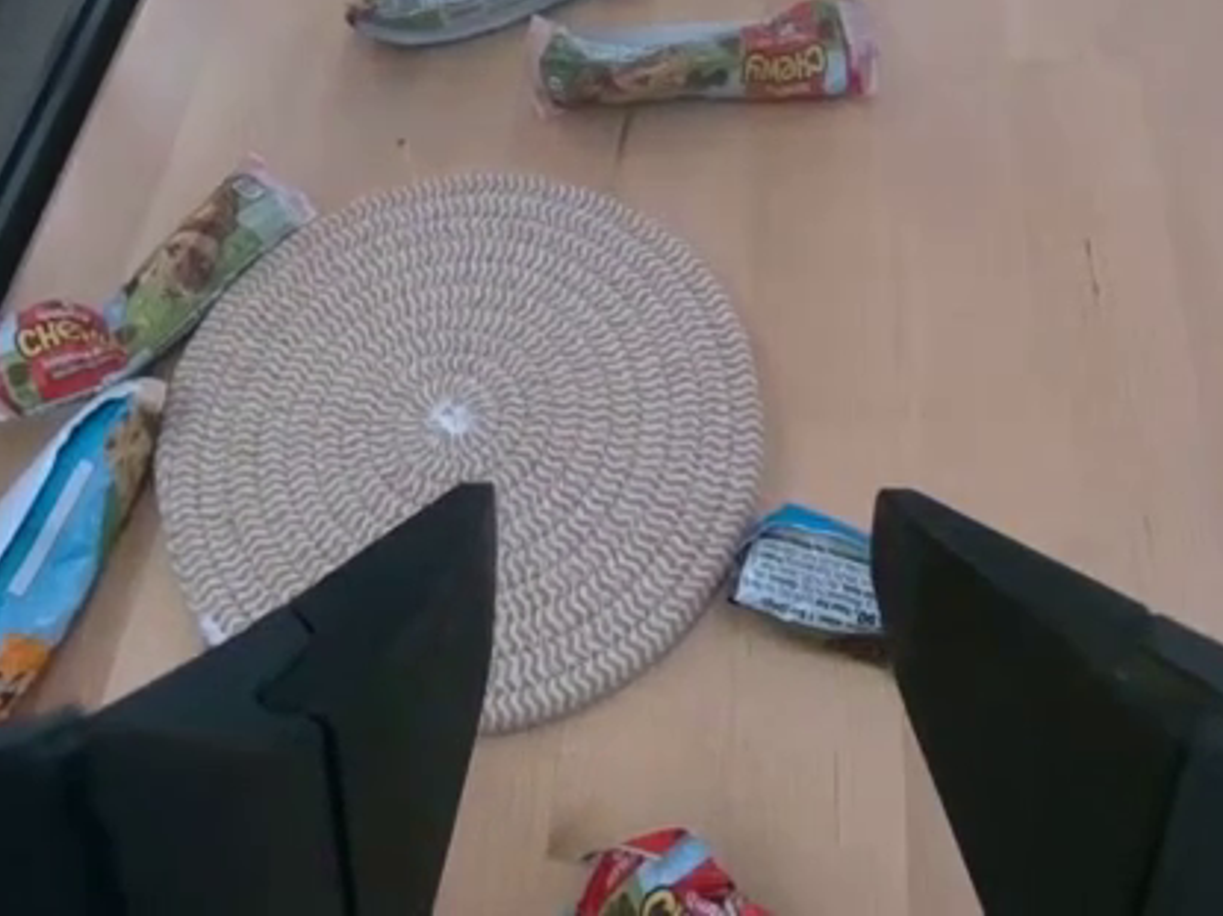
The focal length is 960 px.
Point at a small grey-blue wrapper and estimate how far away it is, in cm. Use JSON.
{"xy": [803, 572], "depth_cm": 26.4}
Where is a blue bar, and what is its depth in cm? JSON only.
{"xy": [42, 549], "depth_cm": 29.2}
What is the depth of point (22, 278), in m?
0.37
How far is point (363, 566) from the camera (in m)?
0.08
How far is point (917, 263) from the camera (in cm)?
32.9
